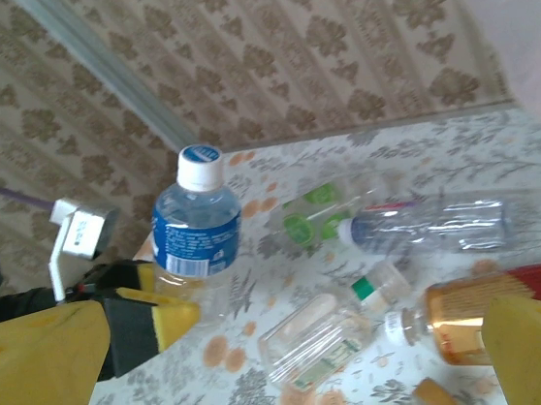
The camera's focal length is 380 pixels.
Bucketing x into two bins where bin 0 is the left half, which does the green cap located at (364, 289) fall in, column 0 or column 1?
Column 1.

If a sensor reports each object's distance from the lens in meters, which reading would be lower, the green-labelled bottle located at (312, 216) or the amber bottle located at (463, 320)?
The amber bottle.

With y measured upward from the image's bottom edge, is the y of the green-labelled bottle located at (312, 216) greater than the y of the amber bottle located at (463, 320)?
Yes.

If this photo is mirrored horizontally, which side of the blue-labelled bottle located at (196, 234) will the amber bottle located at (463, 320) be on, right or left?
Left.

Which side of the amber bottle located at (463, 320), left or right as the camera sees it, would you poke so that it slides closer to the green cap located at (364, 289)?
Right.

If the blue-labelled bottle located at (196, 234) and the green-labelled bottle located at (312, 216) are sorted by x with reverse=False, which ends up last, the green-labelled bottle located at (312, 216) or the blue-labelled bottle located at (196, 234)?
The green-labelled bottle.

